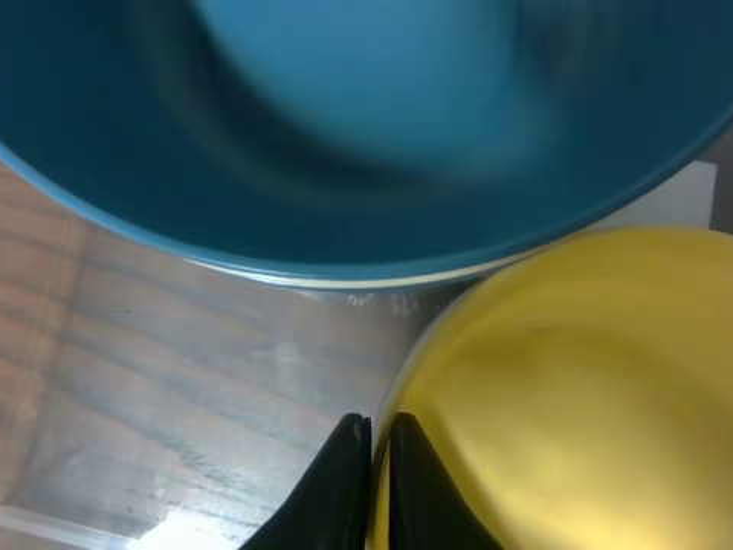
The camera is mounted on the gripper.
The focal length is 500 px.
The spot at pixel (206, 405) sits 6.7 inches from the camera.
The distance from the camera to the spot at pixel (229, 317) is 6.9 inches.
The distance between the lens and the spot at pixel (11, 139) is 3.2 inches.
